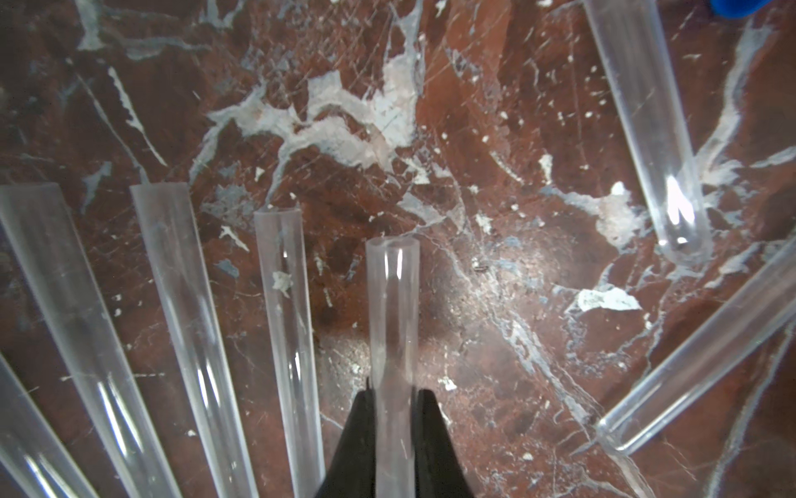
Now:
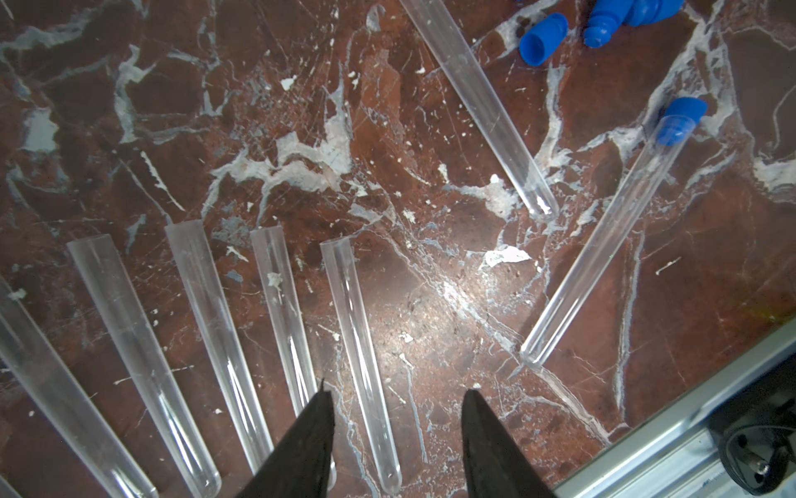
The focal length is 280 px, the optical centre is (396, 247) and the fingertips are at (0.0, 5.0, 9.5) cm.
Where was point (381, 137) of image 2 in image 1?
[464, 99]
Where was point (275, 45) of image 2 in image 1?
out of view
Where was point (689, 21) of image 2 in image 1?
out of view
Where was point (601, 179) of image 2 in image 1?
[773, 214]
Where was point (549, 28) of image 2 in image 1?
out of view
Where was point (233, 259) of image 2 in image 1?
[228, 245]
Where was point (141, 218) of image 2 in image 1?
[105, 166]
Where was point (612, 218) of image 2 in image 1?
[776, 274]
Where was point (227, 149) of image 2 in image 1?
[235, 82]
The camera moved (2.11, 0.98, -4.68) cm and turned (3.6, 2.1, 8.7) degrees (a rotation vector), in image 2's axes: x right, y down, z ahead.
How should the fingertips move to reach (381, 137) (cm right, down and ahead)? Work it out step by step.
Same point in image 1: (464, 99)
Lens distortion: small
Without the rotation = (464, 99) rotated by (-3.6, -2.1, -8.7) degrees = (430, 114)
Shift in x = 430 - 381 = 49 px
Pixels from centre = 430 - 396 = 34 px
Depth = (focal length * move right - pixels from centre * move ahead) / shift = (280 * 2.11 - 34 * (-4.68)) / 49 = (590.8 - (-159.12)) / 49 = 749.92 / 49 = 15.3 cm
Right of the camera: about -0.9 cm
Down from the camera: about -5.7 cm
From the fingertips = (right, down, depth) - fingertips = (-0.9, -5.7, 15.3) - (0.0, 5.0, 9.5) = (-0.9, -10.7, 5.8) cm
Would closing now pinch that exact spot? no
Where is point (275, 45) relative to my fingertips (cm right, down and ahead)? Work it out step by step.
Same point in image 1: out of view, so can't triangulate
Depth by eye: about 13.6 cm
Right of the camera: about -5.9 cm
Down from the camera: about -9.2 cm
From the fingertips = (right, down, depth) - fingertips = (-5.9, -9.2, 13.6) - (0.0, 5.0, 9.5) = (-5.9, -14.2, 4.1) cm
Would closing now pinch that exact spot? no
